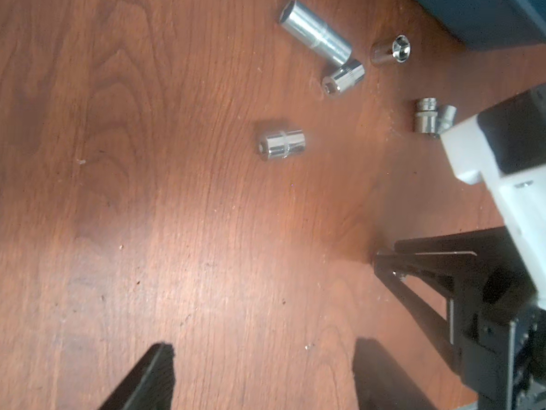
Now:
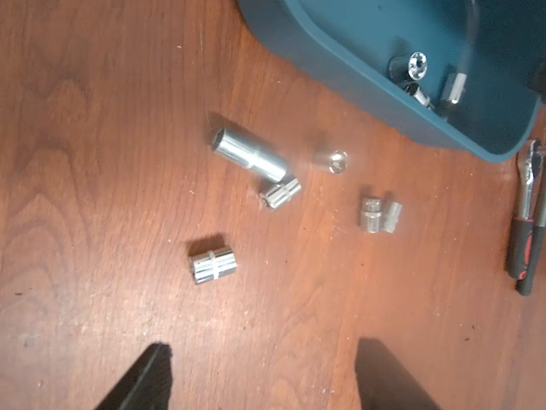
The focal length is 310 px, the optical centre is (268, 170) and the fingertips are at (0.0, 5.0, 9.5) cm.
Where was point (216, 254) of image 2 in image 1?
[286, 133]
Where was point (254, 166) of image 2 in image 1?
[321, 43]
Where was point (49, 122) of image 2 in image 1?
out of view
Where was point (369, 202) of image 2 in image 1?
[426, 100]
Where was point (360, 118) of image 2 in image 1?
[415, 15]
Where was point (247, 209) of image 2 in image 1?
[309, 97]
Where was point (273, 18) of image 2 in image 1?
out of view
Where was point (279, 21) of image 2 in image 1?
out of view
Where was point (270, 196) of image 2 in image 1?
[336, 80]
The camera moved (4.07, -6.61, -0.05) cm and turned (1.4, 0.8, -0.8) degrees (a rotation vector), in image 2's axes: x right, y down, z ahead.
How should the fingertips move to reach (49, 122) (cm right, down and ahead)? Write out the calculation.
Match in image 1: out of view, so can't triangulate
Depth ~ 15.8 cm
Right of the camera ~ -11.2 cm
Down from the camera ~ -2.3 cm
From the fingertips = (right, down, depth) - fingertips = (-11.2, -2.3, 15.8) - (0.0, 5.0, 9.5) = (-11.2, -7.3, 6.3) cm
Would closing now pinch that exact spot? no
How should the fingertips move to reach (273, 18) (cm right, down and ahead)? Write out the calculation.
Match in image 1: out of view, so can't triangulate
Depth ~ 15.5 cm
Right of the camera ~ 0.2 cm
Down from the camera ~ -7.1 cm
From the fingertips = (right, down, depth) - fingertips = (0.2, -7.1, 15.5) - (0.0, 5.0, 9.5) = (0.2, -12.1, 6.0) cm
Would closing now pinch that exact spot? no
